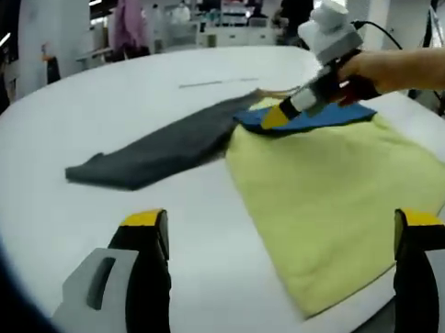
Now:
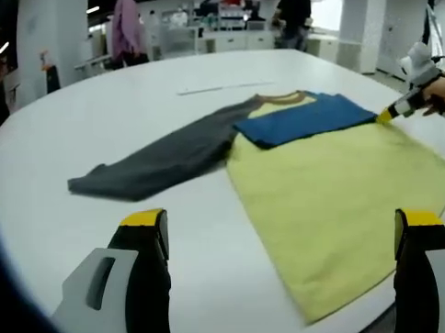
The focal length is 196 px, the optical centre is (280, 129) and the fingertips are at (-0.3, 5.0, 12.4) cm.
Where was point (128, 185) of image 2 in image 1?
[126, 174]
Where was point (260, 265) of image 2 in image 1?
[257, 257]
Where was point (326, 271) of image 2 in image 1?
[323, 266]
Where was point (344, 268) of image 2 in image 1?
[340, 263]
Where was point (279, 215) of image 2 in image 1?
[276, 207]
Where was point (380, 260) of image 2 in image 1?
[376, 255]
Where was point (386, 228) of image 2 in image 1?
[382, 225]
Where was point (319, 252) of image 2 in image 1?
[316, 246]
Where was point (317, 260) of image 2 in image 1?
[313, 254]
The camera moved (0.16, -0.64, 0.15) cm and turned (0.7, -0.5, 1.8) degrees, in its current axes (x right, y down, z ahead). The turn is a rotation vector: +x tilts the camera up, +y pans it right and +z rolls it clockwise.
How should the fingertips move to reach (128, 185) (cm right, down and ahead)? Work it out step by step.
Match in image 1: (126, 174)
Lens distortion: too large to triangulate
Depth by eye ≈ 19.4 cm
Right of the camera ≈ -20.3 cm
Down from the camera ≈ 7.4 cm
Offset = (right, down, depth) - fingertips = (-20.3, 7.4, 19.4) - (-0.3, 5.0, 12.4) = (-20.0, 2.4, 7.0) cm
If I closed now, would that point be between the fingertips? no
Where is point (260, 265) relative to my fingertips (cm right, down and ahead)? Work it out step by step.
Match in image 1: (257, 257)
Lens distortion: too large to triangulate
Depth by eye ≈ 14.8 cm
Right of the camera ≈ -1.8 cm
Down from the camera ≈ 12.6 cm
Offset = (right, down, depth) - fingertips = (-1.8, 12.6, 14.8) - (-0.3, 5.0, 12.4) = (-1.5, 7.6, 2.4) cm
If I closed now, would that point be between the fingertips? no
